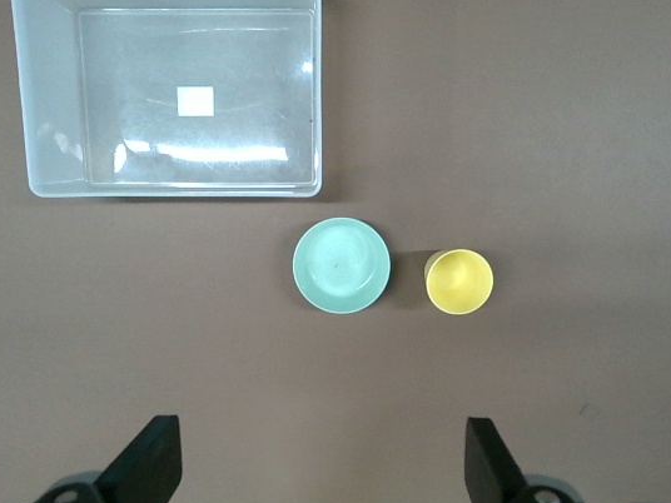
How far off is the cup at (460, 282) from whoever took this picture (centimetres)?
59.3 cm.
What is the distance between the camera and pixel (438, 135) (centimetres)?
62.0 cm.
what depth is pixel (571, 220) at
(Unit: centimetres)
62.7 cm.
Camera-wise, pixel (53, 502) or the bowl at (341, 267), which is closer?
Pixel (53, 502).
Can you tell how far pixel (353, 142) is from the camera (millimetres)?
624 mm.
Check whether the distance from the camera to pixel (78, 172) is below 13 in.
No.
